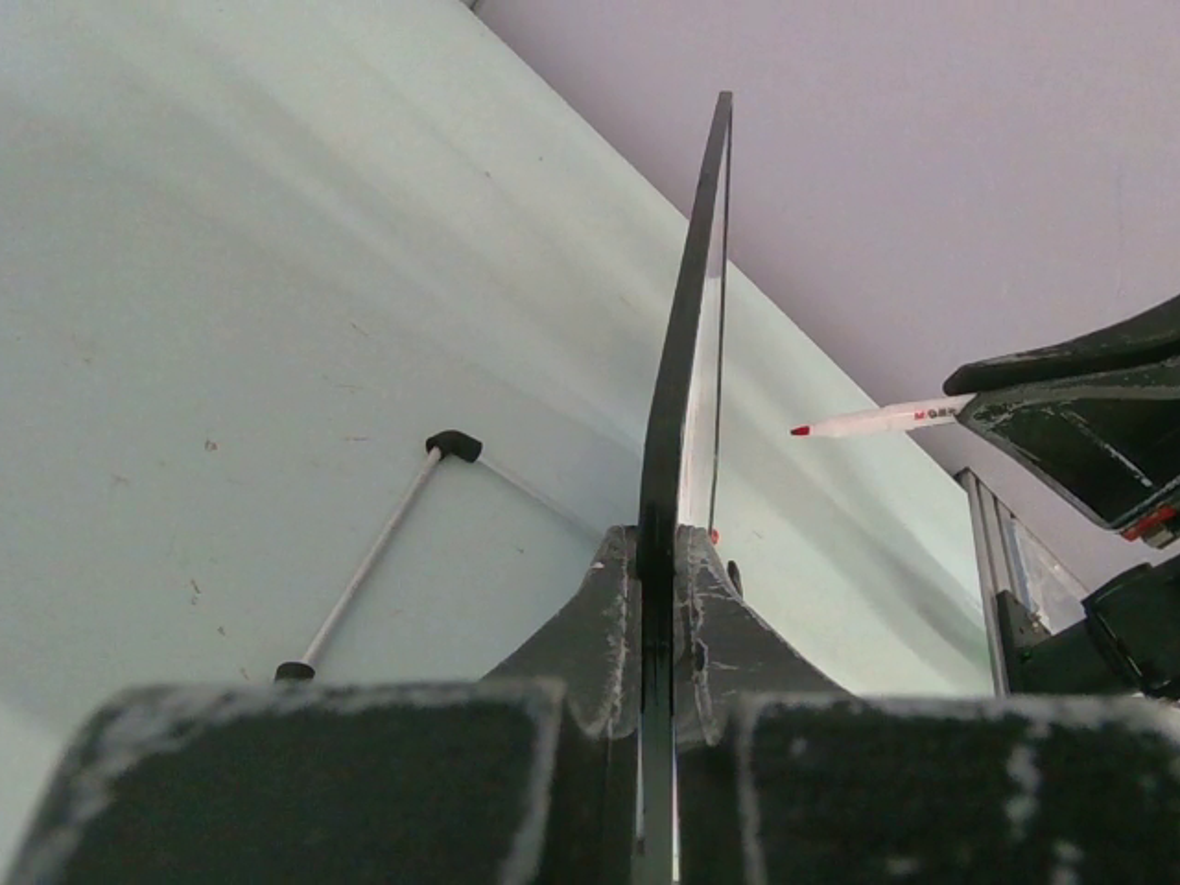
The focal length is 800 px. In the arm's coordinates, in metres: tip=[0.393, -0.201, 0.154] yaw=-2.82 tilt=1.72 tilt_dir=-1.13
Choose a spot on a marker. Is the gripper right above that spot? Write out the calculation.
Marker: pixel (924, 413)
Where the gripper would land: (337, 840)
Error right in the picture ≈ 0.117 m
Error up in the picture ≈ 0.133 m
Picture right, in the arm's axes = (cos(yaw), sin(yaw)) = (cos(-2.82), sin(-2.82)) = (-0.949, -0.316)
Picture up, in the arm's axes = (-sin(yaw), cos(yaw)) = (0.316, -0.949)
Move = error right × picture right + error up × picture up = 0.117 × (-0.949, -0.316) + 0.133 × (0.316, -0.949) = (-0.069, -0.163) m
Target = tip + move = (0.393, -0.201) + (-0.069, -0.163) = (0.324, -0.364) m
Distance to move = √((-0.069)² + (-0.163)²) = 0.177 m
Lined up (within 0.02 m)? 0.177 ≥ 0.02, so no
